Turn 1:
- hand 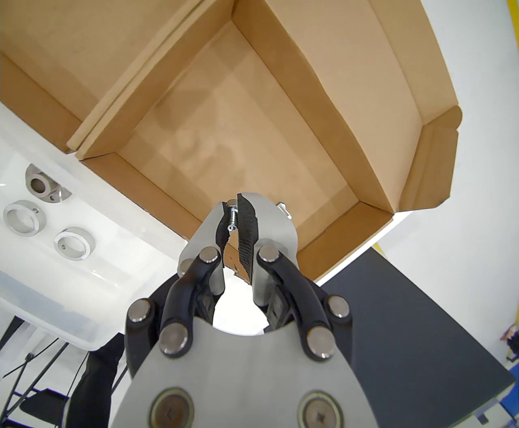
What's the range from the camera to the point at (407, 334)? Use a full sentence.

The depth of the point at (407, 334) is 64.0 centimeters.

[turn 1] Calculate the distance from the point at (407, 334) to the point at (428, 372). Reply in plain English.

Straight-line distance, the point at (407, 334) to the point at (428, 372): 12.7 centimeters.

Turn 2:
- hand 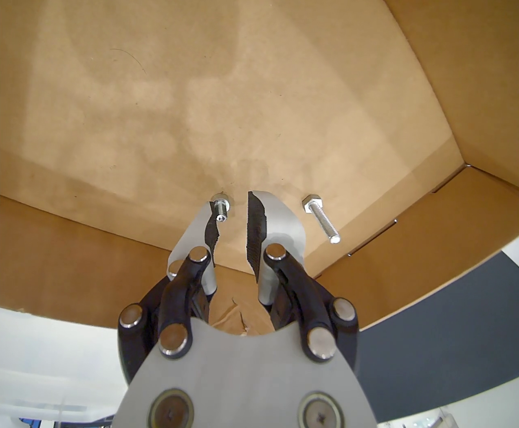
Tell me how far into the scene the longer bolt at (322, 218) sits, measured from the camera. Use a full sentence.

Along the camera's viewing axis, the longer bolt at (322, 218) is 13.8 centimeters out.

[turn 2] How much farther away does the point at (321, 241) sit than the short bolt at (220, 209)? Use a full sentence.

The depth of the point at (321, 241) minus the depth of the short bolt at (220, 209) comes out to 6.3 centimeters.

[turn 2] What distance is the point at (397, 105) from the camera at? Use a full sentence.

From the lens, the point at (397, 105) is about 11.6 centimeters away.

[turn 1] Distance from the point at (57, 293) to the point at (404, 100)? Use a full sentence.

The segment joining the point at (404, 100) and the point at (57, 293) has a length of 64.1 centimeters.

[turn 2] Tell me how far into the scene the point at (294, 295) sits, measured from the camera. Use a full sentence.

The camera sees the point at (294, 295) at a depth of 7.4 centimeters.

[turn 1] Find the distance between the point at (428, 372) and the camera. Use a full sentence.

The estimated depth of the point at (428, 372) from the camera is 52.9 centimeters.

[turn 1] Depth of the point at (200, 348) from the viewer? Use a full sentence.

Seen from the camera, the point at (200, 348) lies at a depth of 5.5 centimeters.

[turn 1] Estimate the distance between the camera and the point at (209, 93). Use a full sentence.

The depth of the point at (209, 93) is 22.8 centimeters.

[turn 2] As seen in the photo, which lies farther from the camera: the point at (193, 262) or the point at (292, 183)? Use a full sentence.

Of the point at (193, 262) and the point at (292, 183), the more distant from the viewpoint is the point at (292, 183).

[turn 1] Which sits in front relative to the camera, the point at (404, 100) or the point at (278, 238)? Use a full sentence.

Of the point at (404, 100) and the point at (278, 238), the camera is closer to the point at (278, 238).

